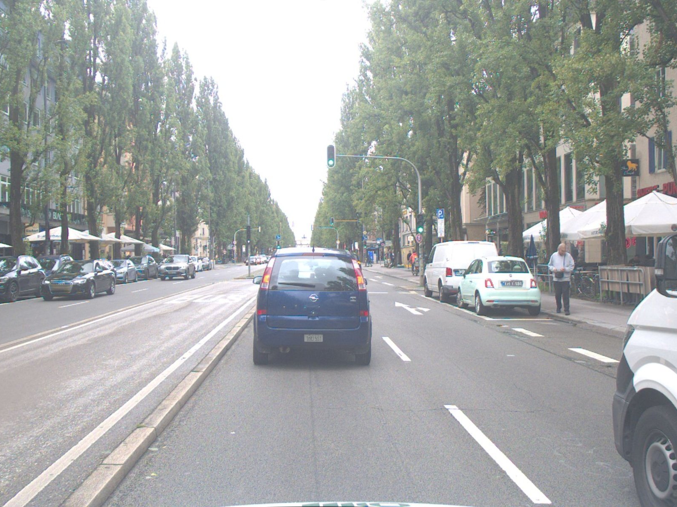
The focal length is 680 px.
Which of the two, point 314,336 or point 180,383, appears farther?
point 314,336

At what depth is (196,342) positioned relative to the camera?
35.8 ft

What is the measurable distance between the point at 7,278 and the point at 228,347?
17121mm

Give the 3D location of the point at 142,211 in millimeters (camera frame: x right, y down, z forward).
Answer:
(-19400, -3974, 67005)

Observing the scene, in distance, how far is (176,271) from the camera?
148ft

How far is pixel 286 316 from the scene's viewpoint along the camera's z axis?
8966 millimetres

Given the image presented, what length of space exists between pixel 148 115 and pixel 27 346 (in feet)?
175

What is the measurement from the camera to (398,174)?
6167cm

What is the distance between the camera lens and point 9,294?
2433 centimetres

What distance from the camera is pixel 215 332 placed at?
12468mm

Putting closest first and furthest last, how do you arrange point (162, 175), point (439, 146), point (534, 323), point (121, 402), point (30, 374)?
point (121, 402) → point (30, 374) → point (534, 323) → point (439, 146) → point (162, 175)

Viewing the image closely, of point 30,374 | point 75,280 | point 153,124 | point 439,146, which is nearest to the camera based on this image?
point 30,374

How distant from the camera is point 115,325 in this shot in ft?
45.1

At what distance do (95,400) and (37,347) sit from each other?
177 inches

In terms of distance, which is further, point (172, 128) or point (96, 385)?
point (172, 128)

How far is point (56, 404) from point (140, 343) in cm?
448

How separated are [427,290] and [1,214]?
31574 mm

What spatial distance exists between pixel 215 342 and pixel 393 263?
62.2 meters

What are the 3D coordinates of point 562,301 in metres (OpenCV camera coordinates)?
(5.84, 1.18, 18.02)

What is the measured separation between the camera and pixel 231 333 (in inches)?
488

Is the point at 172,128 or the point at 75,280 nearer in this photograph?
the point at 75,280

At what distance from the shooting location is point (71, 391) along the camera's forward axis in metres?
7.05

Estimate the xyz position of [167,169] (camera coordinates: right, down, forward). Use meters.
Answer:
(-19.34, -9.12, 76.77)
